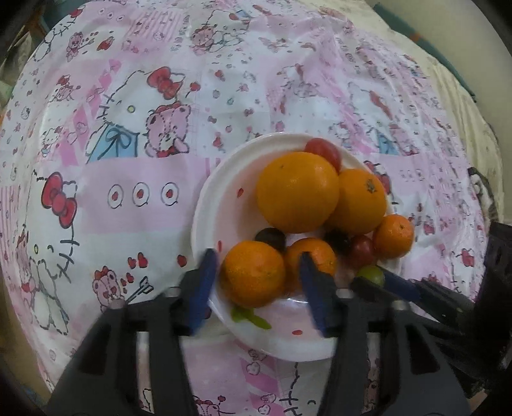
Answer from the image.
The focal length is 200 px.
The orange @ (296, 188) is the target. Which way does the pink patterned cloth @ (134, 97) have to move in the image to reach it, right or left?
A: right B: left

A

From what you can see, is the orange @ (296, 188) too wide to fit between fingers opened to 3 cm?
A: No B: Yes

B

in the picture, is the orange @ (296, 188) down or up relative to the pink patterned cloth @ (134, 97)?
A: down B: up

A

